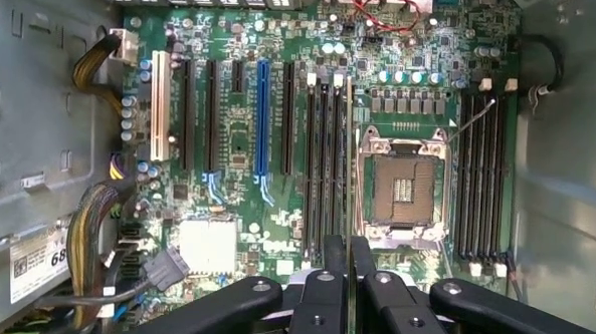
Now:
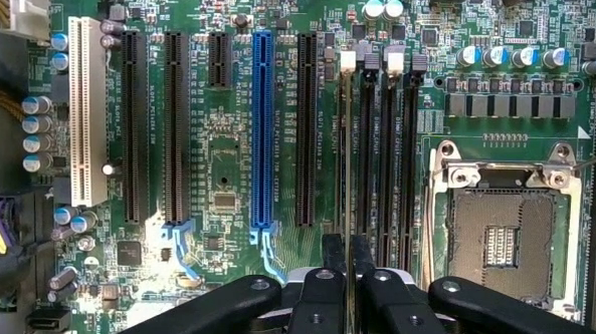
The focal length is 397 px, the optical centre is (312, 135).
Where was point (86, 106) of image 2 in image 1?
[161, 102]
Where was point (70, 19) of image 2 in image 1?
[153, 52]
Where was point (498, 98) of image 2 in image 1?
[399, 101]
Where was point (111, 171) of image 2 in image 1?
[173, 140]
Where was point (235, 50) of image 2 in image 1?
[247, 71]
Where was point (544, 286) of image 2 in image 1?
[429, 214]
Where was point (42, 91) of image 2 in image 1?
[131, 93]
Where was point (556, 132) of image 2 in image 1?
[436, 122]
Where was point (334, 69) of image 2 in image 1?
[304, 83]
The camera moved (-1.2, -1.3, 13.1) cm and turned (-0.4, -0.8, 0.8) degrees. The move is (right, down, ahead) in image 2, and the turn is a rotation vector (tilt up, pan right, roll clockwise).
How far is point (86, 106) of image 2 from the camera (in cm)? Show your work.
Match in image 1: (161, 102)
Lens distortion: small
Corrected for the turn = (161, 102) rotated by (0.4, 0.8, -0.8) degrees = (167, 101)
Parallax in x = 167 − 86 = 81 px
Pixels from centre = 167 − 312 = -145 px
Depth = (focal length × move right − pixels from centre × move ahead) / parallax = (397 × (-1.2) − (-145) × 13.1) / 81 = (-476.4 − (-1899.5)) / 81 = 1423.1 / 81 = 17.6 cm
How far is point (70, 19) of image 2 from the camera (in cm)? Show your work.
Match in image 1: (153, 52)
Lens distortion: small
Corrected for the turn = (153, 52) rotated by (0.4, 0.8, -0.8) degrees = (158, 52)
Parallax in x = 158 − 70 = 88 px
Pixels from centre = 158 − 312 = -154 px
Depth = (focal length × move right − pixels from centre × move ahead) / parallax = (397 × (-1.2) − (-154) × 13.1) / 88 = (-476.4 − (-2017.4)) / 88 = 1541 / 88 = 17.5 cm
